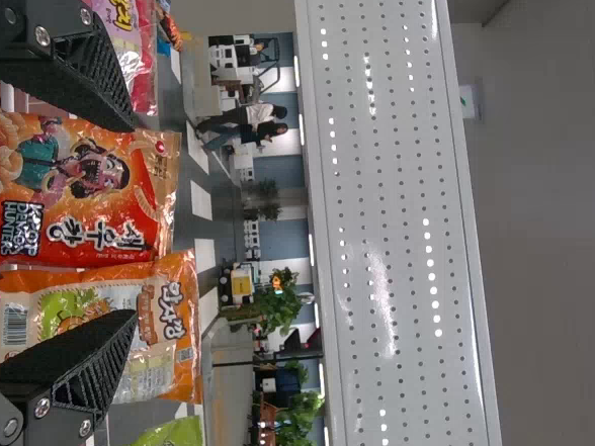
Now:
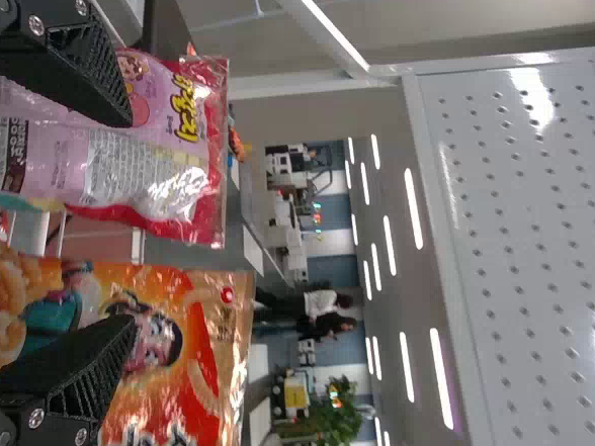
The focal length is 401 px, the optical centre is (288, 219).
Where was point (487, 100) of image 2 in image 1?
[354, 8]
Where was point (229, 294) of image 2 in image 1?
[161, 146]
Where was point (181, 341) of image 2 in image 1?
[129, 173]
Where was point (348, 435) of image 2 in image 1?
[289, 316]
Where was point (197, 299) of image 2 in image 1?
[138, 147]
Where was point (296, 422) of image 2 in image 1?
[242, 307]
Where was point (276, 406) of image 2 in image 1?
[224, 294]
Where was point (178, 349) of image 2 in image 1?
[127, 178]
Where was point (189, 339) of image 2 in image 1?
[134, 173]
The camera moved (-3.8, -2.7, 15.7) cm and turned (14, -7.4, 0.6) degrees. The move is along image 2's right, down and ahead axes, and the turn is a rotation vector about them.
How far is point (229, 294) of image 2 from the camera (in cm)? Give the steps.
In image 1: (161, 146)
Lens distortion: small
Without the rotation = (161, 146) rotated by (-14, 7.4, -0.6) degrees = (217, 247)
Shift in y = 247 − 294 = -47 px
Pixels from centre = 247 − 219 = 28 px
Depth = (focal length × move down − pixels from centre × move ahead) / shift = (401 × (-2.7) − 28 × 15.7) / (-47) = (-1082.7 − 439.6) / (-47) = -1522.3 / (-47) = 32.4 cm
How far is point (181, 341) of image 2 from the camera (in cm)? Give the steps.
In image 1: (129, 173)
Lens distortion: small
Without the rotation = (129, 173) rotated by (-14, 7.4, -0.6) degrees = (186, 273)
Shift in y = 273 − 341 = -68 px
Pixels from centre = 273 − 219 = 54 px
Depth = (focal length × move down − pixels from centre × move ahead) / shift = (401 × (-2.7) − 54 × 15.7) / (-68) = (-1082.7 − 847.8) / (-68) = -1930.5 / (-68) = 28.4 cm
